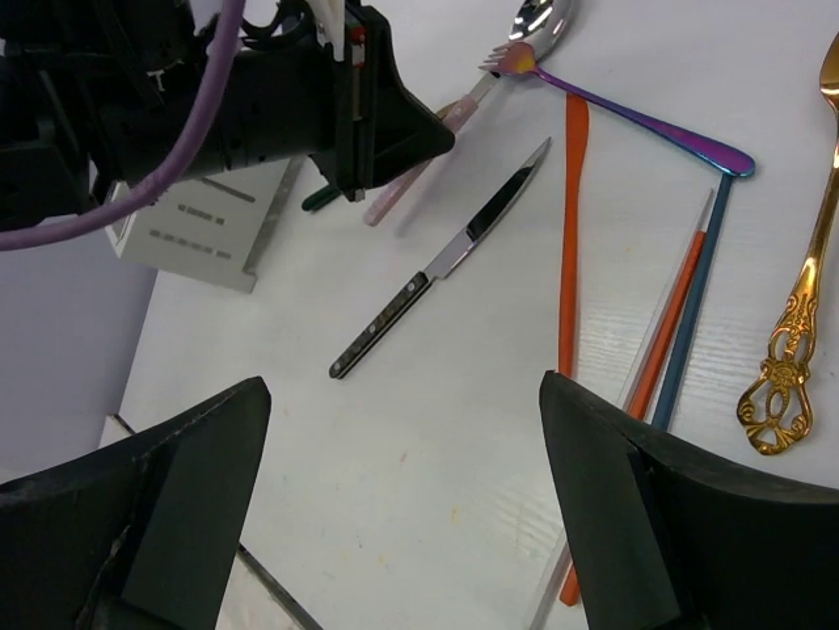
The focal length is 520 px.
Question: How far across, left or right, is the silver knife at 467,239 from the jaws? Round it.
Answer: Something like 4 cm right.

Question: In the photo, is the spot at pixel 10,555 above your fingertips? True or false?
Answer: False.

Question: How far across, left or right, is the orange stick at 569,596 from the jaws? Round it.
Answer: Something like 8 cm right.

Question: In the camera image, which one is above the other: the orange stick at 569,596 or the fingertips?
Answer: The fingertips appear above the orange stick at 569,596 in the camera image.

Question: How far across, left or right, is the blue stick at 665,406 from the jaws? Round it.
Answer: Something like 12 cm right.

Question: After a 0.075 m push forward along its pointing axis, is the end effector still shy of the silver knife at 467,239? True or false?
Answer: true

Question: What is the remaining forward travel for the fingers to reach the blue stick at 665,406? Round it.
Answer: 4 cm.

